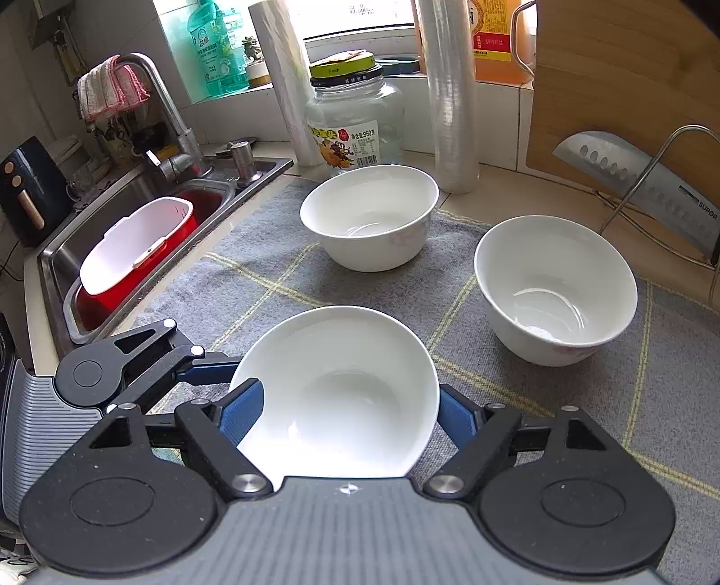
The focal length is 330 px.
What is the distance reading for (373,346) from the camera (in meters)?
0.160

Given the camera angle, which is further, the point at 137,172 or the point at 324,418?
the point at 137,172

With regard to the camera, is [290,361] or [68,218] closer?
[290,361]

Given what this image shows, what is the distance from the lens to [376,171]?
0.940 feet

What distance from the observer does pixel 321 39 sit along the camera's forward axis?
0.446 meters

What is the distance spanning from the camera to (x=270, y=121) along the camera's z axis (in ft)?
1.688

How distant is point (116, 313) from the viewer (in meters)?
0.312

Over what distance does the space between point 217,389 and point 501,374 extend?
0.646 feet

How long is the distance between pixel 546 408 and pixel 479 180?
25.4cm

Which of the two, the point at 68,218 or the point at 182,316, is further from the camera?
the point at 68,218

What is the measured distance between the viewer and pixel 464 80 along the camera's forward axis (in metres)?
0.237

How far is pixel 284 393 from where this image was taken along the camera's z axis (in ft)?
0.539

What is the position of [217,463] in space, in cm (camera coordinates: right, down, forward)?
(-2.7, 3.2, 6.1)

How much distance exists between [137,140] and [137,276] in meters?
0.609

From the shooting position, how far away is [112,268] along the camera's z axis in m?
0.452

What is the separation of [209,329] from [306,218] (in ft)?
0.411

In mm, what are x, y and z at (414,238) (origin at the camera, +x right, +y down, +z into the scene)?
(47, -50, 234)

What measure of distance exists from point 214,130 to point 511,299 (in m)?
0.686

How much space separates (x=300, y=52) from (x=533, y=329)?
1.299 ft

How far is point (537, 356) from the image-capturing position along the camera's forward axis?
0.168 metres

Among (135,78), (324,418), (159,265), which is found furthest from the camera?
(135,78)

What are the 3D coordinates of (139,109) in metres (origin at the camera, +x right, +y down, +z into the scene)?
(-0.562, -0.532, 0.649)

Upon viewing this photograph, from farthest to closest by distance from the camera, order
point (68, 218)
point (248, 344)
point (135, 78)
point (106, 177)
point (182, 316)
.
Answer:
point (106, 177)
point (68, 218)
point (135, 78)
point (182, 316)
point (248, 344)
